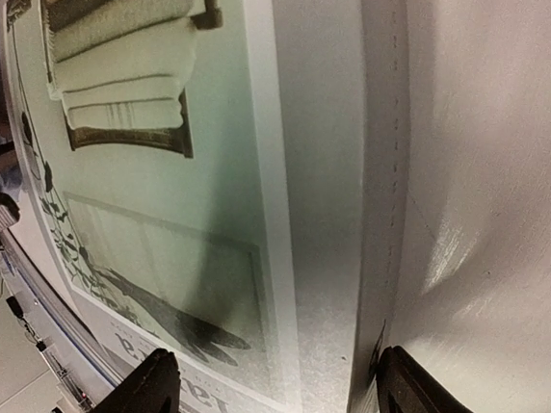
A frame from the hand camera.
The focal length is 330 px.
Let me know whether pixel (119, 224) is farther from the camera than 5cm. Yes
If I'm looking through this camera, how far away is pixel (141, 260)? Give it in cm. 9cm or so.
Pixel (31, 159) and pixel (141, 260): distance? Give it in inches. The distance is about 3in.
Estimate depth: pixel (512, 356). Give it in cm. Pixel (512, 356) sits about 8cm away.
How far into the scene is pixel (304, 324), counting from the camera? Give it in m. It's about 0.06m away.
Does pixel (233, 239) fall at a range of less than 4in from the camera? Yes
